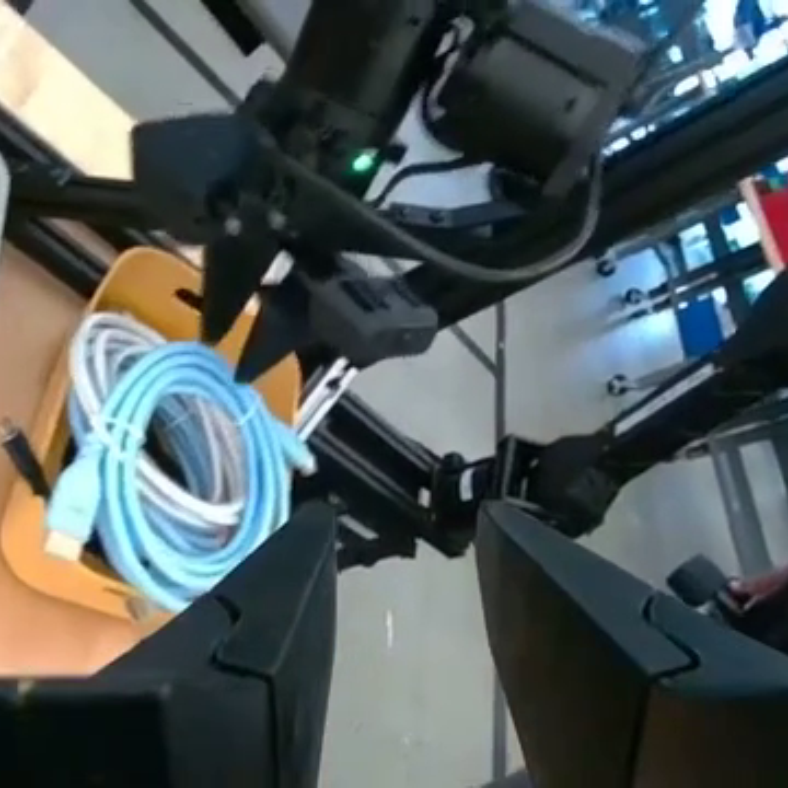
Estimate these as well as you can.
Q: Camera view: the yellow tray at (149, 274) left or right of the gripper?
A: Left, judging by the image.
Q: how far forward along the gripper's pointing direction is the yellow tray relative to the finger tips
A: Looks like 0.341 m.
